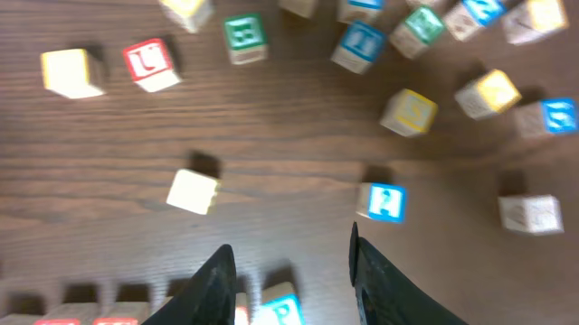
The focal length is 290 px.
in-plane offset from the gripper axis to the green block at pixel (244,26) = left 37 millimetres and up 72 millimetres
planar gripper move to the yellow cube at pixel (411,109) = right 107 millimetres and up 6 millimetres
